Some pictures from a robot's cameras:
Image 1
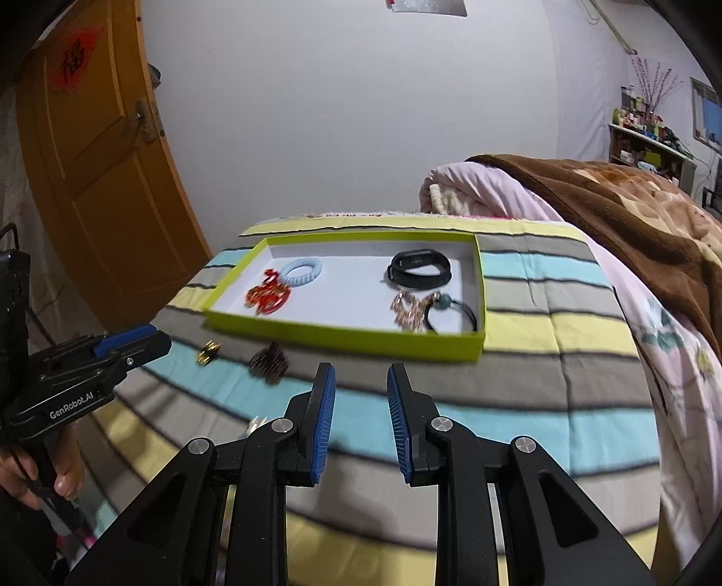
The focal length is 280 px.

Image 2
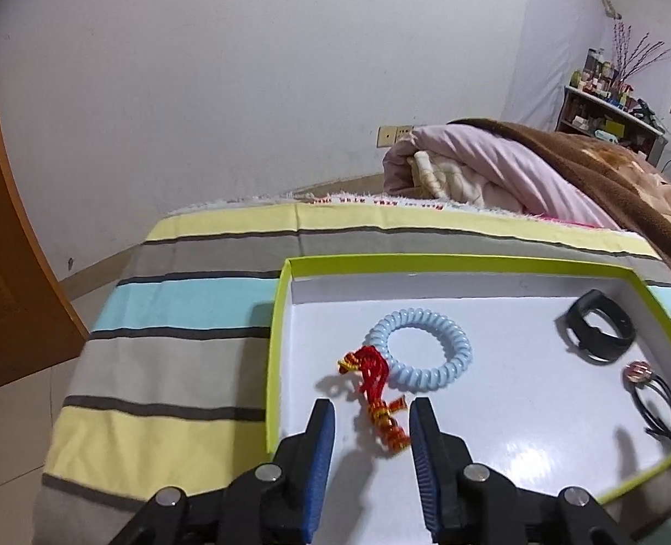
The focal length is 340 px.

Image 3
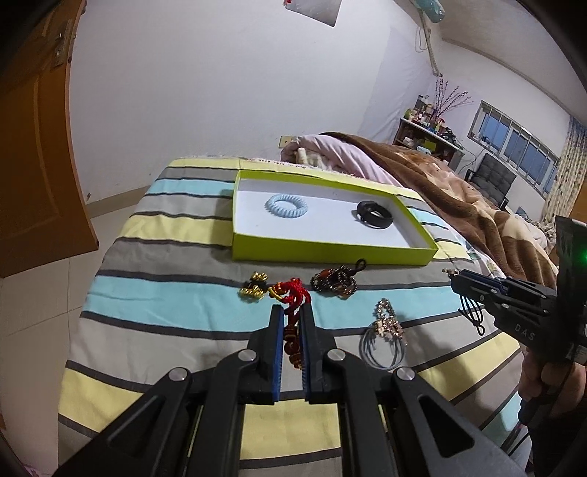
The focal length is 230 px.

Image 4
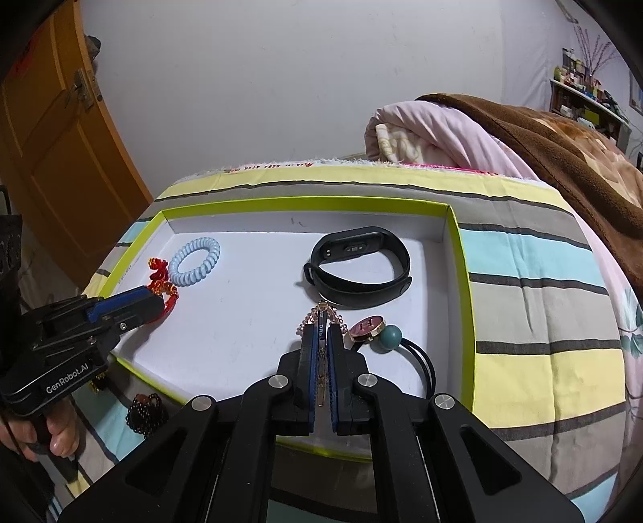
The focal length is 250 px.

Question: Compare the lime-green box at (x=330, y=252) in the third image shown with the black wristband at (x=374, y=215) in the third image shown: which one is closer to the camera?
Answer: the lime-green box

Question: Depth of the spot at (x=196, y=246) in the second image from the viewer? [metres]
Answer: around 0.251 meters

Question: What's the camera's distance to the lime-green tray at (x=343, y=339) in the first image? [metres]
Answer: around 0.221 meters

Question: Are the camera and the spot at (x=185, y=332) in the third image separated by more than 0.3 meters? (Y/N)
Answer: N

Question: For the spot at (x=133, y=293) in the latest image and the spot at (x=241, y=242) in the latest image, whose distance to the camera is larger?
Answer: the spot at (x=241, y=242) in the latest image

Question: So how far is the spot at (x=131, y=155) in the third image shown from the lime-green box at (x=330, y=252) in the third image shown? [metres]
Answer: around 1.175 meters

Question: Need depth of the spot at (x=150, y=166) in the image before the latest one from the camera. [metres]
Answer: around 0.974 meters

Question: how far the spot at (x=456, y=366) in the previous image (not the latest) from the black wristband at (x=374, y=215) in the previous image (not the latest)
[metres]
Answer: around 0.241 meters

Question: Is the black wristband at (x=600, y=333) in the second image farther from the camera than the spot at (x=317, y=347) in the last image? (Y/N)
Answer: Y

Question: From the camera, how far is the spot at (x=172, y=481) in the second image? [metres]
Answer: around 0.116 meters

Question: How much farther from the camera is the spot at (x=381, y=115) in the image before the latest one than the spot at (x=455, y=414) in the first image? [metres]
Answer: 1.544 meters

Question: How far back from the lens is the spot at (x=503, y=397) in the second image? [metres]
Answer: around 0.151 meters

